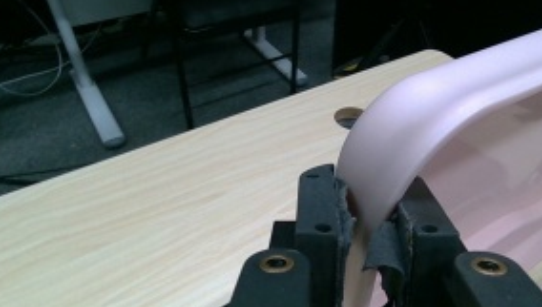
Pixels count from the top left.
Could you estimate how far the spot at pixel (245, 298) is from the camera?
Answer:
6.1cm
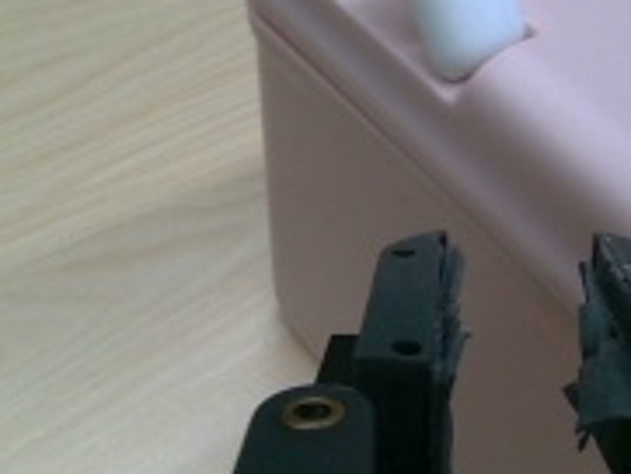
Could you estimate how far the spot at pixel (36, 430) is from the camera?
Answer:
25.2cm
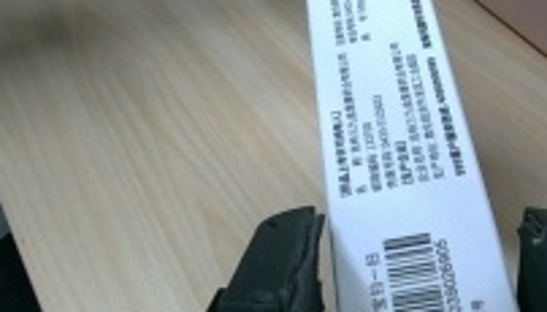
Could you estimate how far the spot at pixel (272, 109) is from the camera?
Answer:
25.1cm
